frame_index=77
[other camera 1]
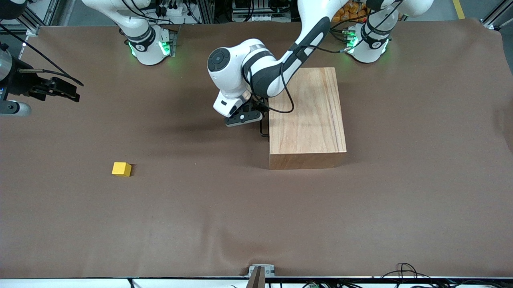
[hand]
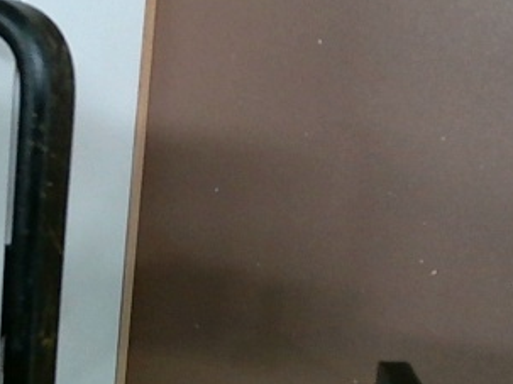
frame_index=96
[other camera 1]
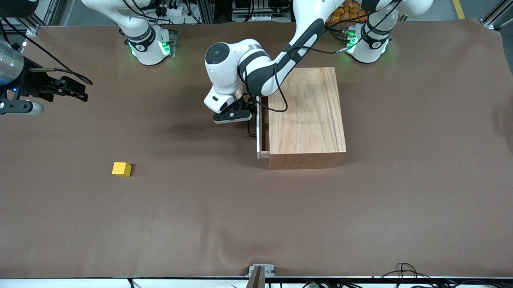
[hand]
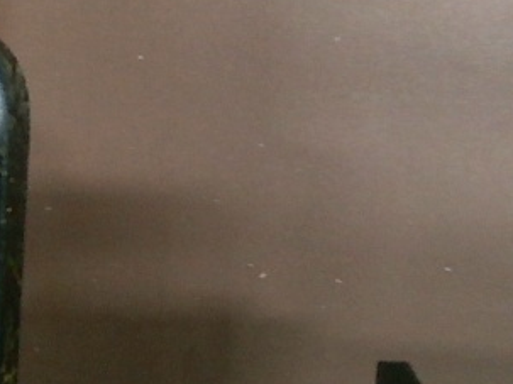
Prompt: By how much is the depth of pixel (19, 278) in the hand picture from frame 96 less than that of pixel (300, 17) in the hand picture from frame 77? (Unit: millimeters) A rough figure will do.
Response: 140mm

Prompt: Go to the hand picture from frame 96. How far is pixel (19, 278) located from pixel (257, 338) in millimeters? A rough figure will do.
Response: around 172mm

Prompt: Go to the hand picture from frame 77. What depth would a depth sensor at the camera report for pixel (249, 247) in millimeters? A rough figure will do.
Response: around 296mm

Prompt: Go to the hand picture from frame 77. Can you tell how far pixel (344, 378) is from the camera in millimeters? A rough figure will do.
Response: around 297mm

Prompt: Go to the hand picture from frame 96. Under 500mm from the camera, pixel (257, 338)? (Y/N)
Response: Y

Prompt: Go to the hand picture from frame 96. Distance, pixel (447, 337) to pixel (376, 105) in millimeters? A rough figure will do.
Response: around 103mm

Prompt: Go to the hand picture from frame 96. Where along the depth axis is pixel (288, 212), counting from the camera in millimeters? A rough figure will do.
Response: around 285mm

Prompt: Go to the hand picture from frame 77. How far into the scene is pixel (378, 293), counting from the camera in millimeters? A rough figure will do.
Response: around 288mm

